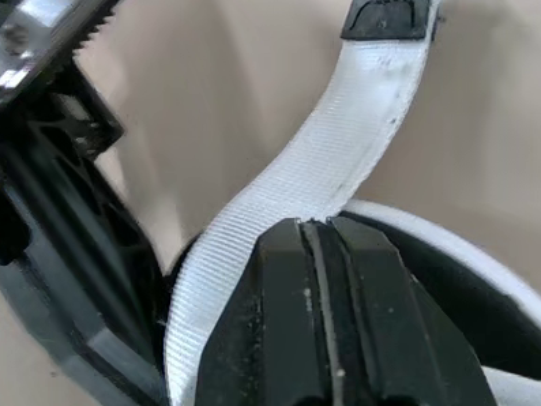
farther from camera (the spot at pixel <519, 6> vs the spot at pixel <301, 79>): The spot at pixel <301, 79>.
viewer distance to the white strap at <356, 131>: 112mm.
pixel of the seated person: Not found.
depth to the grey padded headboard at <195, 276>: Not in this picture.
